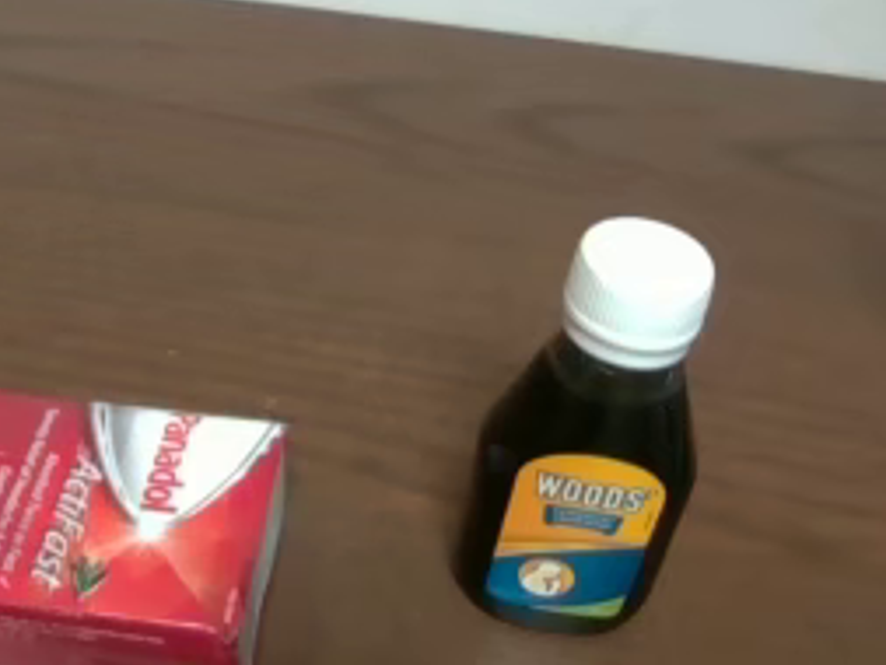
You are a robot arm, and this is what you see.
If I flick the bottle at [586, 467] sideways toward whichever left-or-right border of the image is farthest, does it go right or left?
Left
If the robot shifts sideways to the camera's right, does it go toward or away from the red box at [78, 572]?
Away from
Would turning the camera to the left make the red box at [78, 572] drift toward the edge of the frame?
No
